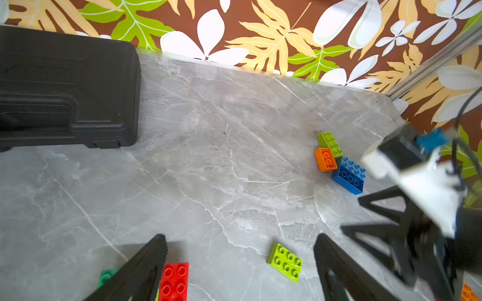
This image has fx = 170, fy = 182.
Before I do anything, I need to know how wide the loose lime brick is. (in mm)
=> 32
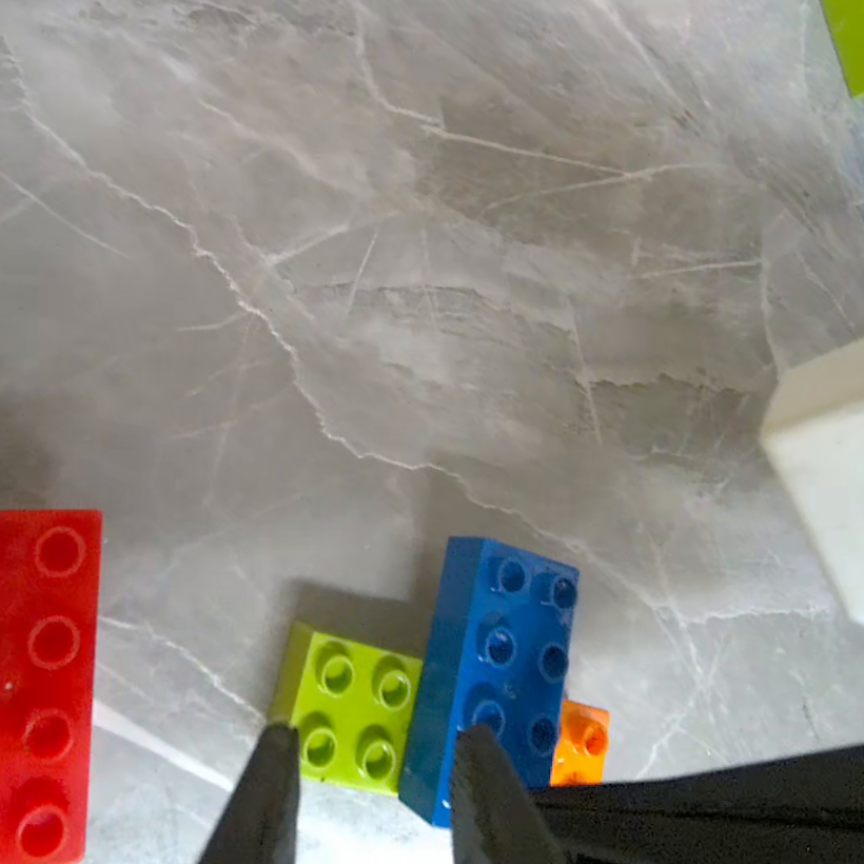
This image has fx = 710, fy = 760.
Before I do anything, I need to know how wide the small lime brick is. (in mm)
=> 36
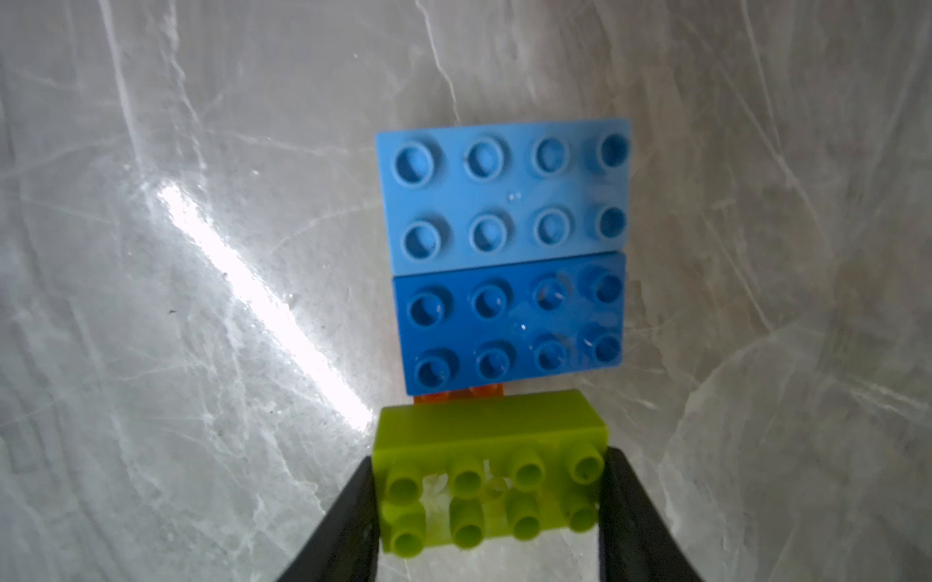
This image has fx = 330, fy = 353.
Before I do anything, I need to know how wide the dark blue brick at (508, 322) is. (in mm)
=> 30
